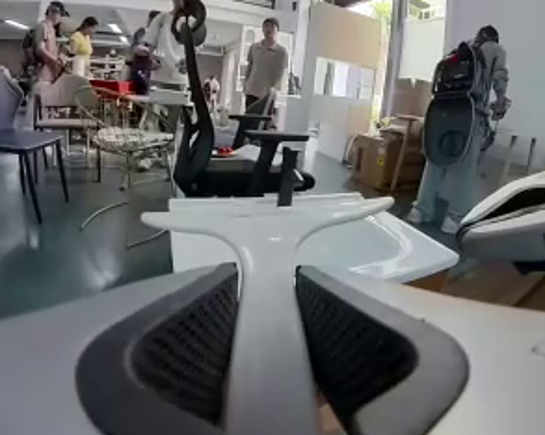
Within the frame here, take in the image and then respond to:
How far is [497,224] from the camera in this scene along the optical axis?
189 millimetres

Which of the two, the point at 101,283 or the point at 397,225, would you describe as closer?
the point at 397,225

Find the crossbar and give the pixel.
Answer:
(259,218)

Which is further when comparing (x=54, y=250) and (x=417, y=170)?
(x=417, y=170)

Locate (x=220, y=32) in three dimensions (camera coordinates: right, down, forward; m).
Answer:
(-1.201, -4.135, 5.315)

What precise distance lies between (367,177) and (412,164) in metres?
0.461

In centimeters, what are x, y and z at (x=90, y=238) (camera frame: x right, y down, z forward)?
(-91.5, 15.2, 130.9)

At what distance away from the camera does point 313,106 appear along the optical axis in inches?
123.57

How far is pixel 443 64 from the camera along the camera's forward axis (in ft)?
4.712

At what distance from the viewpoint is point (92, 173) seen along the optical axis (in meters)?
2.038

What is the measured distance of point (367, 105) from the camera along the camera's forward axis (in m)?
3.379

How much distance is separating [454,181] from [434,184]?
5.96 inches

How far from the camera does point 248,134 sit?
0.966 metres

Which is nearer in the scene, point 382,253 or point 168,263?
point 382,253

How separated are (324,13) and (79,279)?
10.882ft

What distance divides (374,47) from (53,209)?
3731 millimetres

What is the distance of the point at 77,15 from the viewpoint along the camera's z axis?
14.112 ft

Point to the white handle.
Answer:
(276, 378)

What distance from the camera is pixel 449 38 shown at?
2.198 metres
